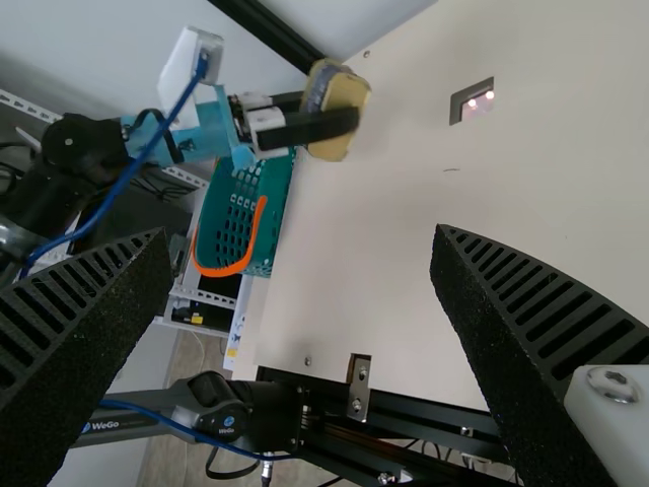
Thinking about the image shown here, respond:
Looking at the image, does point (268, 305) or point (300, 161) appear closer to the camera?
point (268, 305)

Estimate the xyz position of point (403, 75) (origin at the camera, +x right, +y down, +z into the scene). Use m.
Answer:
(0.127, -0.273, 0.646)

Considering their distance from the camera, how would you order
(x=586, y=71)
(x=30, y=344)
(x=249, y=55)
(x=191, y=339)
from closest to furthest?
(x=30, y=344) < (x=586, y=71) < (x=249, y=55) < (x=191, y=339)

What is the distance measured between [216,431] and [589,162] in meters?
0.512

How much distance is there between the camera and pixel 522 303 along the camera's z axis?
83mm

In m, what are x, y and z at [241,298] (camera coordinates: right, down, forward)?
(-0.268, 0.178, 1.279)

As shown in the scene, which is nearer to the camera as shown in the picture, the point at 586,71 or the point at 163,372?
the point at 586,71

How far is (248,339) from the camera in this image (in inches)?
34.25

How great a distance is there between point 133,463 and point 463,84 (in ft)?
9.326

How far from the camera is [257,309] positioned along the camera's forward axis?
0.890 metres

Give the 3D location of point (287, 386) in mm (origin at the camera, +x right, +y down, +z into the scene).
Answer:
(-59, 221, 615)

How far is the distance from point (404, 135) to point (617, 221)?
0.318 m

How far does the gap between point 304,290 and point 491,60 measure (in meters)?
0.433

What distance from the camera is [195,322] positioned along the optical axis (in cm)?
153.7

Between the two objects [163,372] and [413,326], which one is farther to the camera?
[163,372]

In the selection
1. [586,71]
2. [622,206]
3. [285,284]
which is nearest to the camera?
[622,206]

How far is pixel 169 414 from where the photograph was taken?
467 mm

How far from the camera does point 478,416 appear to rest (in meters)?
0.402

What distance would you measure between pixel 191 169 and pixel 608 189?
56.53 inches

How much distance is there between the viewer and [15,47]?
1.011 metres

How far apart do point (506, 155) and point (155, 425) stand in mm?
512

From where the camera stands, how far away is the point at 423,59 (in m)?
0.620

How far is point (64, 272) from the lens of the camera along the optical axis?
8.7 centimetres
